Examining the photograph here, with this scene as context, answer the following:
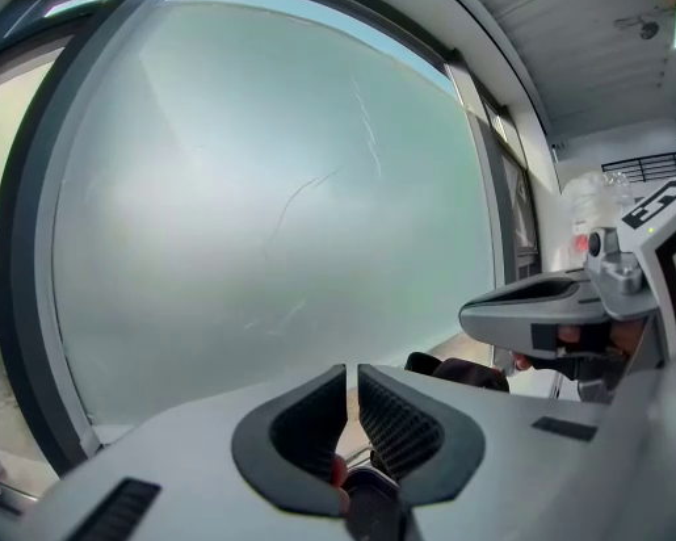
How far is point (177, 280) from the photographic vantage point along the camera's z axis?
1.032 ft

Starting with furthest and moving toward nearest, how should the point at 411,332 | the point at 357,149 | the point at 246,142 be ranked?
the point at 411,332 → the point at 357,149 → the point at 246,142

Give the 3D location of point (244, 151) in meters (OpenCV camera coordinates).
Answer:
(-0.203, -0.255, 0.371)

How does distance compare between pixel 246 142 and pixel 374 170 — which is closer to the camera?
pixel 246 142

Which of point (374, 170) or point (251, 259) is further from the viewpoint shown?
point (374, 170)

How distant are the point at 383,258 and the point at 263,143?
41.3 cm

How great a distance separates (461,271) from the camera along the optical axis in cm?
73.4

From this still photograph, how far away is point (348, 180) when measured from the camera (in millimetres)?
487

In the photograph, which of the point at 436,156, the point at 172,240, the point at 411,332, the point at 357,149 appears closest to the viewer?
the point at 172,240

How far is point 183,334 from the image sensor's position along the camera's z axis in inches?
12.37

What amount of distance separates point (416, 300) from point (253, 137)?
0.627 meters

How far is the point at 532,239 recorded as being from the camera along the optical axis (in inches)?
51.26

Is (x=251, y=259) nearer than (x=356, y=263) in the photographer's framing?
Yes

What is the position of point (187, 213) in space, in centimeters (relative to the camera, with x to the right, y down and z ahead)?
(-28.8, -10.8, 32.3)

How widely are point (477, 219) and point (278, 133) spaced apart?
924 millimetres

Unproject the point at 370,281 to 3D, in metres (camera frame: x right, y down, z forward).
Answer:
(0.085, 0.029, 0.511)

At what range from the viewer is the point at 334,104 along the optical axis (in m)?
0.472

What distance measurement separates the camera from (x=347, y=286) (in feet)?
1.568

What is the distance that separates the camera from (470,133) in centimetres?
87.8

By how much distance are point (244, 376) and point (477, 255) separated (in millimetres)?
1000

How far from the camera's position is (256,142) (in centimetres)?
38.2

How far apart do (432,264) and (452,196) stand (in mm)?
334

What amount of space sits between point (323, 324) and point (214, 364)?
24.4cm
